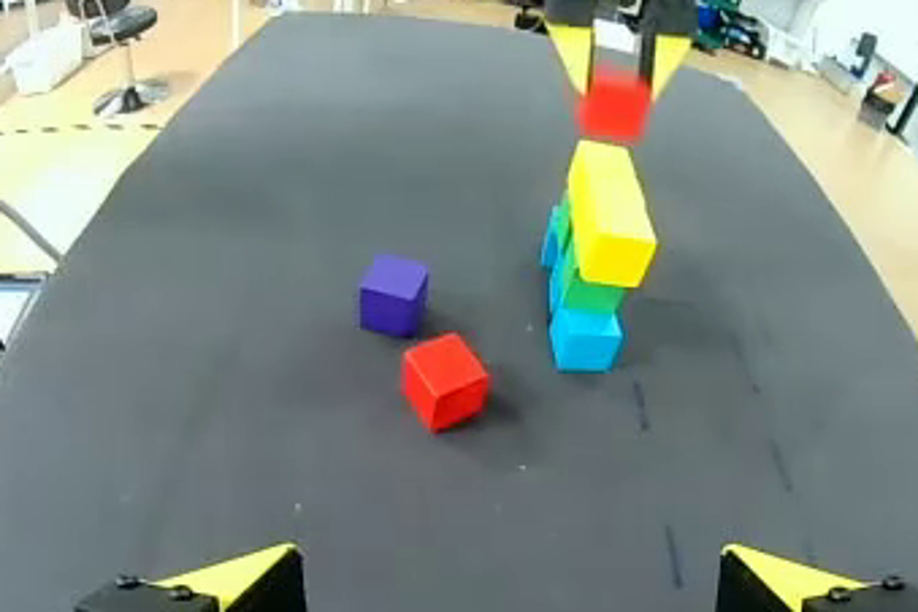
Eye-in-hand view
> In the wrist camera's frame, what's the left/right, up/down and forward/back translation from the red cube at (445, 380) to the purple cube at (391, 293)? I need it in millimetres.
33 mm left / 43 mm up / 27 mm forward
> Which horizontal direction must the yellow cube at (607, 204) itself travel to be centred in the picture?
Left
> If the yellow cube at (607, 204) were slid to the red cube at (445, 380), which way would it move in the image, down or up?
Down
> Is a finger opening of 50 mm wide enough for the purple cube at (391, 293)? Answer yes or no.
Yes
